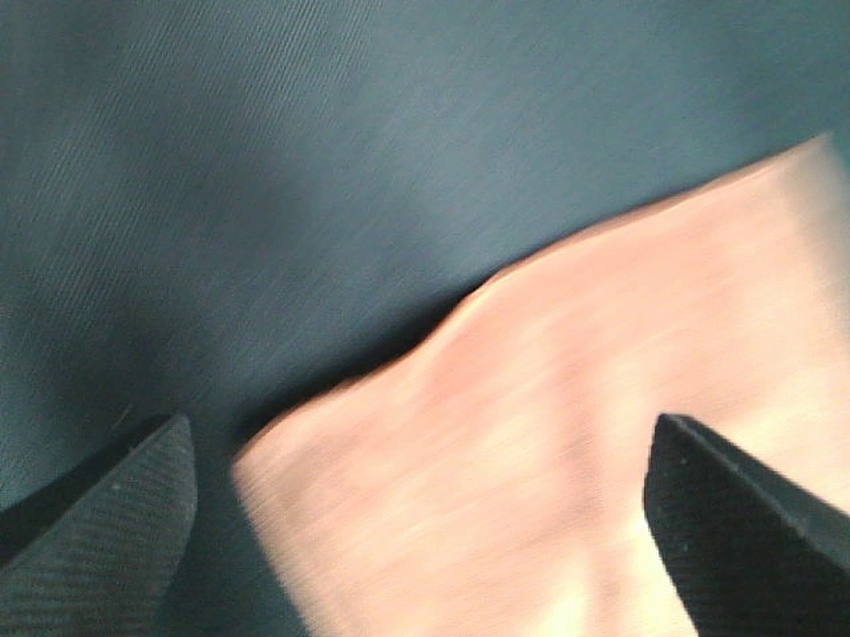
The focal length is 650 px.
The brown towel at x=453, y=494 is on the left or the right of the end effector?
right
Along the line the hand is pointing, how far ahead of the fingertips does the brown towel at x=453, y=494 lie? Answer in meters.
0.118
